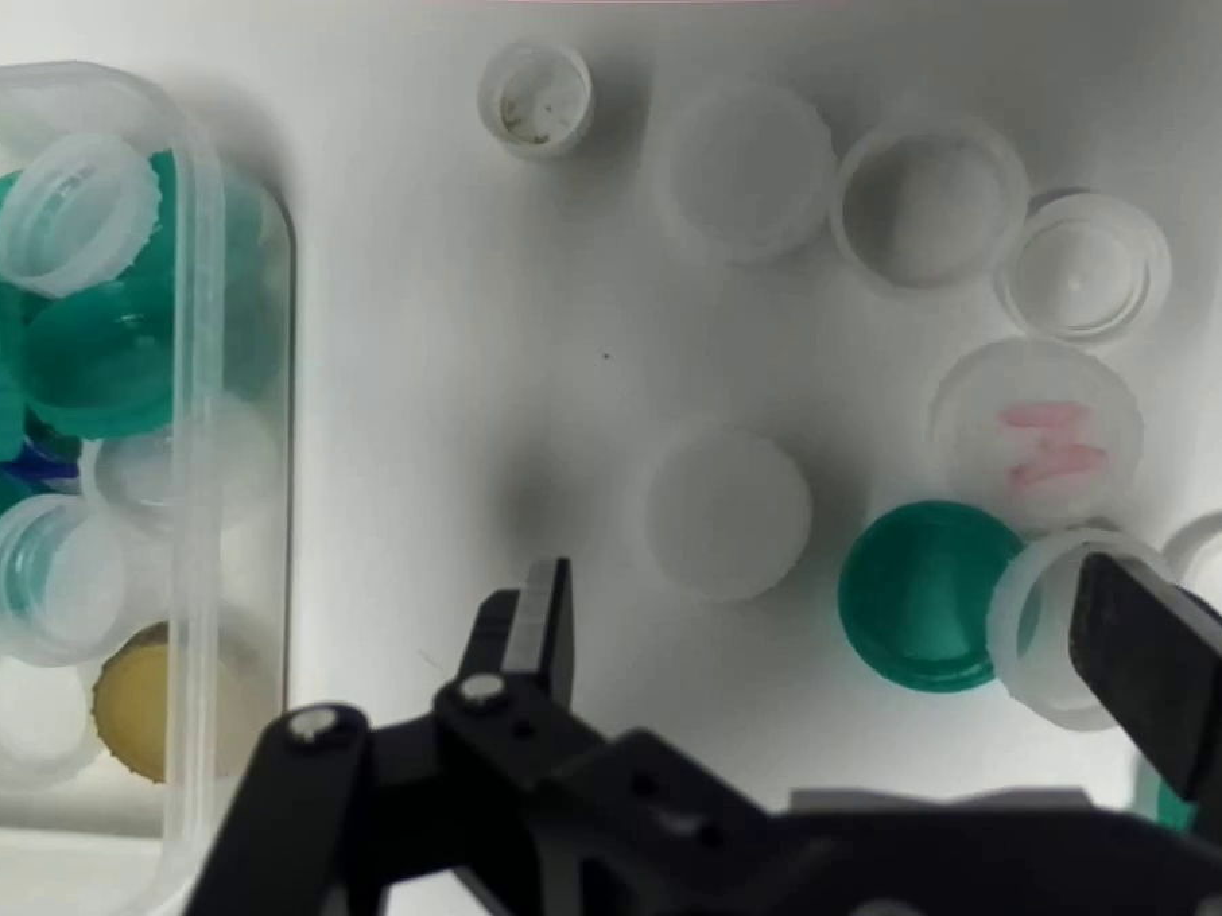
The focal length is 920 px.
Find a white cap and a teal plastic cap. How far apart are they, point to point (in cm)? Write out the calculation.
White cap: at (728, 509), depth ≈ 20.4 cm
Teal plastic cap: at (924, 563), depth ≈ 19.7 cm
Difference across the image ≈ 4.3 cm
Depth difference = 20.4 − 19.7 = 0.7 cm
Distance = √(difference across the image² + depth difference²) = √(4.3² + 0.7²) = 4.4 cm
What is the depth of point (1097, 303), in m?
0.20
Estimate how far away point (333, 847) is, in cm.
8.8
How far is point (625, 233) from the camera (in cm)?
21.7
